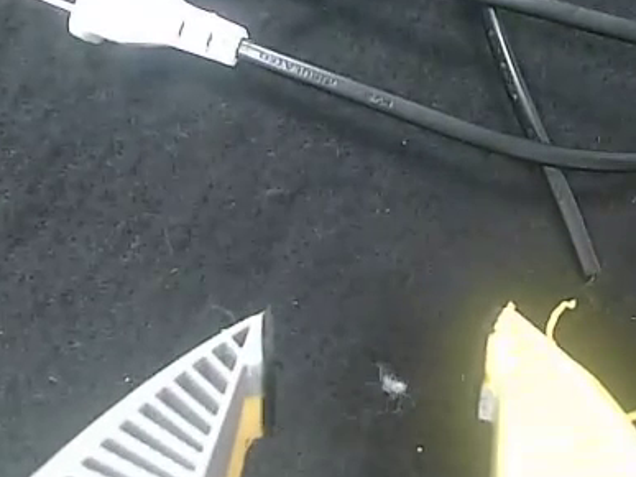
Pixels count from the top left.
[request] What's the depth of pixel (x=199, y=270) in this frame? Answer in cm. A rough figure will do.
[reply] about 18 centimeters
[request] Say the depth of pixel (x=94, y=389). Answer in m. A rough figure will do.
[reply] about 0.17 meters
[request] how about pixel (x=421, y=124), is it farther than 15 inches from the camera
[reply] no
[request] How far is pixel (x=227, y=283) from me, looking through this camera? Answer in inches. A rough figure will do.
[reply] about 7 inches
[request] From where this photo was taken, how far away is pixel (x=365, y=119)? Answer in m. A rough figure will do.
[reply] about 0.19 meters
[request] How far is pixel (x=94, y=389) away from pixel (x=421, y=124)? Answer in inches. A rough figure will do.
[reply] about 4 inches
